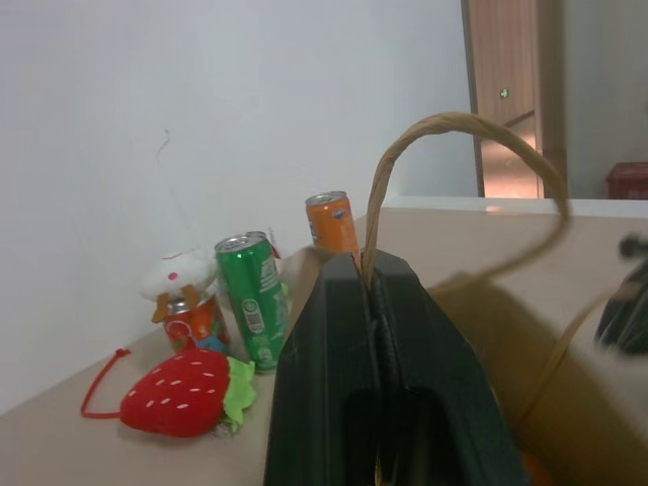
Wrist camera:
is the spot at pixel (x=334, y=198) further away than 1000 millimetres from cam
A: Yes
B: No
B
Distance of the spot at pixel (x=16, y=392) from the lens?
A: 975 millimetres
B: 459 millimetres
C: 216 millimetres
D: 102 millimetres
B
Which is closest to the camera between the spot at pixel (x=338, y=248) and the spot at pixel (x=185, y=175)?
A: the spot at pixel (x=338, y=248)
B: the spot at pixel (x=185, y=175)
A
Report the depth value at the spot at pixel (x=163, y=147).
A: 561 millimetres
B: 308 millimetres
C: 1022 millimetres
A
Work out how far the spot at pixel (x=168, y=160) is from the camera's viewpoint.
A: 567 millimetres
B: 2038 millimetres
C: 1075 millimetres
D: 3863 millimetres
A
I want to know how far the spot at pixel (x=204, y=382) is from the camera.
A: 117 millimetres
B: 204 millimetres
C: 356 millimetres
D: 623 millimetres
C
If you stretched a string from the spot at pixel (x=334, y=198) straight to the spot at pixel (x=185, y=175), how long would it be?
A: 124 millimetres
B: 231 millimetres
B
